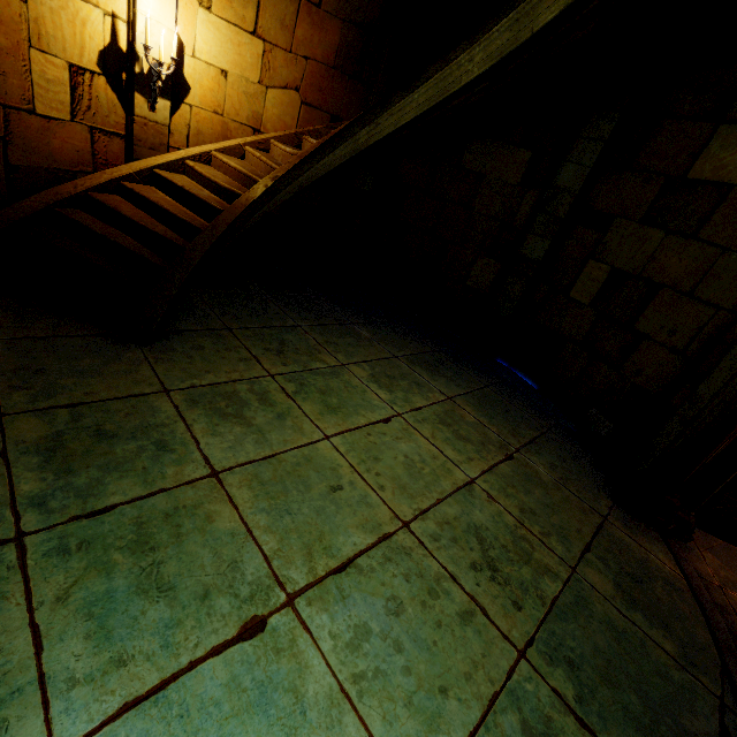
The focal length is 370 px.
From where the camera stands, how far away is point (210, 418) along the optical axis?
11.1 feet

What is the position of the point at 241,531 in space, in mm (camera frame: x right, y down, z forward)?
(-881, 1128, 2551)

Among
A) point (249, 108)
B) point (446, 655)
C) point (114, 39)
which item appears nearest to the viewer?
point (446, 655)

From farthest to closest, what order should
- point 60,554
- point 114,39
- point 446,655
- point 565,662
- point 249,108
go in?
point 249,108
point 114,39
point 565,662
point 446,655
point 60,554

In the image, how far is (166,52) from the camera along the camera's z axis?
5.01 meters

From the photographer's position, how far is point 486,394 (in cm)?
577

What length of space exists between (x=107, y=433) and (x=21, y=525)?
84 cm

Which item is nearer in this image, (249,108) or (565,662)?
(565,662)

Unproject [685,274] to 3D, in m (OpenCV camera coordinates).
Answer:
(4.02, -1.19, 4.67)

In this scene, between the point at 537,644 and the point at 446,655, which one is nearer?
the point at 446,655

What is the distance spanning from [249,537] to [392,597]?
3.46ft

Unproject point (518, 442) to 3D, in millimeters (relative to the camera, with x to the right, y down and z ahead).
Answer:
(1964, 971, 4816)

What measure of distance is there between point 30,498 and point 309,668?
6.50ft

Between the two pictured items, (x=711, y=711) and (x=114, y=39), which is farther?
(x=114, y=39)

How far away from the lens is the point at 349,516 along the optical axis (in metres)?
2.95

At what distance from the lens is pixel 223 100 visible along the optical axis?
19.1ft

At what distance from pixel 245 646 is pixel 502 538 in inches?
89.2

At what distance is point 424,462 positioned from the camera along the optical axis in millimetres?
3842

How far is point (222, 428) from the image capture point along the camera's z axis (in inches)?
131

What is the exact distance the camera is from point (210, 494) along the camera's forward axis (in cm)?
271

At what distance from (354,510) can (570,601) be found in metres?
1.87

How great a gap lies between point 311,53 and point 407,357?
17.0 feet

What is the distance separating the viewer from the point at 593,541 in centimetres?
364
